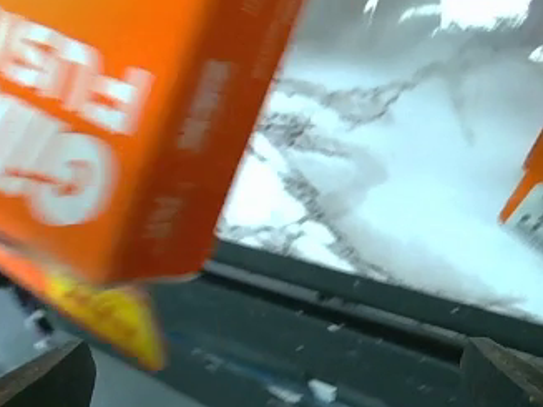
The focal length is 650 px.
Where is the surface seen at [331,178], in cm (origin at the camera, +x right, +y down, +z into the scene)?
(2.3, -0.9, 24.6)

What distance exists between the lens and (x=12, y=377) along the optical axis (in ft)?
0.386

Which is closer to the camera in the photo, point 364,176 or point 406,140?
point 406,140

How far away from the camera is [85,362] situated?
146mm

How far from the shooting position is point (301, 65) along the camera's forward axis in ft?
0.744

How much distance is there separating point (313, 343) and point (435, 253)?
0.365 feet

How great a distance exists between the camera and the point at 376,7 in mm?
194

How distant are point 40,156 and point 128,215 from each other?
17 millimetres

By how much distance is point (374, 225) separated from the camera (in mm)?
243

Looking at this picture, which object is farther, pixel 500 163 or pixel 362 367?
pixel 362 367

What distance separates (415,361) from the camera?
0.271 m

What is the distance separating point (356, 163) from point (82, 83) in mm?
151

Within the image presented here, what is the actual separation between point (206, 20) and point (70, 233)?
34 mm

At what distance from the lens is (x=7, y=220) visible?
0.317ft

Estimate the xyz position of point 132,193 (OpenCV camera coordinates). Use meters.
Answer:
(-0.019, -0.001, 0.089)

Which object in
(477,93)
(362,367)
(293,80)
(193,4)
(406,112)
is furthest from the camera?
(362,367)

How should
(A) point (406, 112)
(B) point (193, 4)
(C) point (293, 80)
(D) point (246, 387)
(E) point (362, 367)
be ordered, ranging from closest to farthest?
1. (B) point (193, 4)
2. (A) point (406, 112)
3. (C) point (293, 80)
4. (E) point (362, 367)
5. (D) point (246, 387)

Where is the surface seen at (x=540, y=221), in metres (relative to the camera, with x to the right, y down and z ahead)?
(0.073, 0.005, 0.173)

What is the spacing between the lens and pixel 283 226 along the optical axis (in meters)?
0.282

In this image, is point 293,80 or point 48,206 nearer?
point 48,206

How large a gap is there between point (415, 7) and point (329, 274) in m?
0.130

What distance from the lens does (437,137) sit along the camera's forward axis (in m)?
0.202
